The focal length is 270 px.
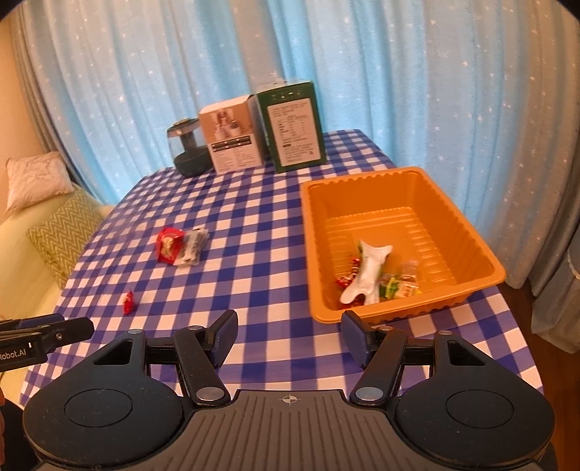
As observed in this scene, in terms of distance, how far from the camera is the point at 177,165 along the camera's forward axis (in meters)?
0.733

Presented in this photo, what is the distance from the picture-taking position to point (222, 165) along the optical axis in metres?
0.707

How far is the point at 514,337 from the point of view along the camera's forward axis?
22.4 centimetres

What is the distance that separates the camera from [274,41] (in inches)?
25.50

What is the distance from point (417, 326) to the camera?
0.278m

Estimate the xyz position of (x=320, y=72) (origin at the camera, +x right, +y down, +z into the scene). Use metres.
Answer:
(0.098, -0.556, 0.711)

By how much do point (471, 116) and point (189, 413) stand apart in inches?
39.29

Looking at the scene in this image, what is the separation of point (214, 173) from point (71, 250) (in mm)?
947

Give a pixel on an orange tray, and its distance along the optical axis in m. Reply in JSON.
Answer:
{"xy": [482, 253], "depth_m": 0.255}

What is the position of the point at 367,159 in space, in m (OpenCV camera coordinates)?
(0.188, -0.219, 0.607)

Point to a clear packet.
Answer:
(193, 244)

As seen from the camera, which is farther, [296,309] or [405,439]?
[296,309]

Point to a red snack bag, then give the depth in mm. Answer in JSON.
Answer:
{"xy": [168, 244], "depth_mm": 448}

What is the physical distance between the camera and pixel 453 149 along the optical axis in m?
0.767

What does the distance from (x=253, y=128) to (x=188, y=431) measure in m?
0.695

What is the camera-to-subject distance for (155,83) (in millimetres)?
842

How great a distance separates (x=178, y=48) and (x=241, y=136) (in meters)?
0.532

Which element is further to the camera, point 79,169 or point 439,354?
point 79,169

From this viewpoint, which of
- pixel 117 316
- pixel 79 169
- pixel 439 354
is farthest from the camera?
pixel 79 169

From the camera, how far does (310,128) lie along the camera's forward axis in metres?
0.570

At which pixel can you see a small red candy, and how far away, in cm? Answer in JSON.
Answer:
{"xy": [128, 301], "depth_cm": 37.7}
